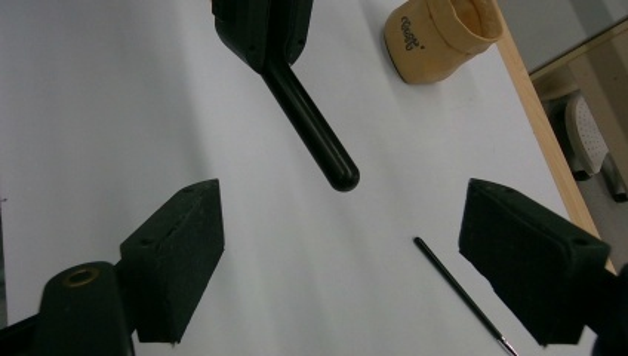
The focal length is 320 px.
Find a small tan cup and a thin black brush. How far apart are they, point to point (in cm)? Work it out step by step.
Small tan cup: at (437, 40), depth ≈ 27.6 cm
Thin black brush: at (459, 292), depth ≈ 27.2 cm
Offset in the image plane ≈ 21.6 cm
Depth offset = 27.6 − 27.2 = 0.4 cm
Total distance = √(offset in the image plane² + depth offset²) = √(21.6² + 0.4²) = 21.6 cm
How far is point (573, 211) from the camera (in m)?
0.423
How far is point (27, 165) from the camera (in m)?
0.171
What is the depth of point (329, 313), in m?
0.219
